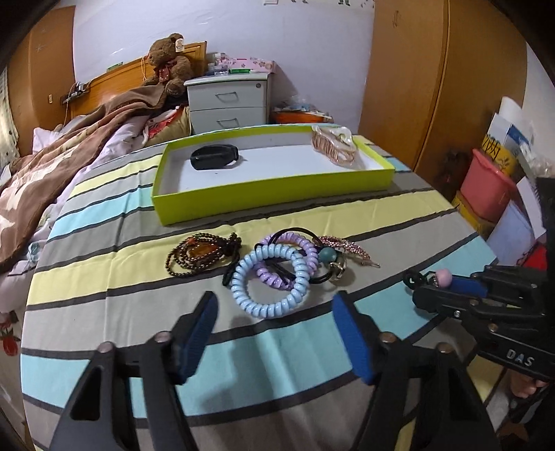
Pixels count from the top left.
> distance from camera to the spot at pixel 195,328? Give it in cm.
about 8.2 centimetres
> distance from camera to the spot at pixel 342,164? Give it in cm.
about 27.3 centimetres
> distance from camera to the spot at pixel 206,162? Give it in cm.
about 24.7 centimetres
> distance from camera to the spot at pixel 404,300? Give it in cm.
about 14.2 centimetres
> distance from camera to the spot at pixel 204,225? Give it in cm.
about 18.9 centimetres
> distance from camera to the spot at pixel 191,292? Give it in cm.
about 14.3 centimetres
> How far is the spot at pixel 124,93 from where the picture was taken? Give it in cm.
about 70.4 centimetres
